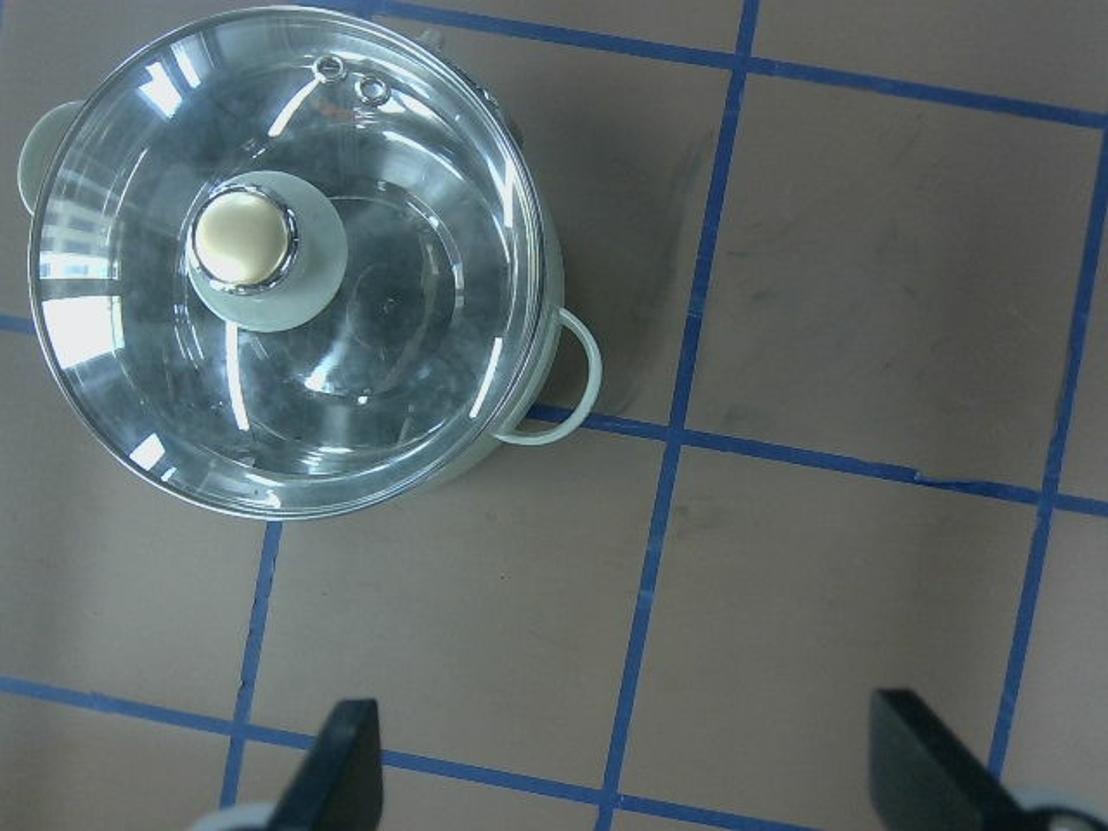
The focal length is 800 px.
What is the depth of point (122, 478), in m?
0.52
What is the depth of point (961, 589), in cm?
50.2
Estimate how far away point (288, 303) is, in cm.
33.8
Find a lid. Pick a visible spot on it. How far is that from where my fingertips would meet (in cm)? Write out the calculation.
Where the fingertips would meet: at (618, 711), depth: about 16.0 cm
Lid: at (399, 364), depth: about 45.2 cm
Ahead = object depth - fingertip depth = 45.2 - 16.0 = 29.2 cm
Right of the fingertips: about -10.4 cm
Down from the fingertips: about -8.6 cm
Straight-line distance = sqrt(ahead^2 + right^2 + down^2) = sqrt(29.2^2 + (-10.4)^2 + (-8.6)^2) = 32.2 cm
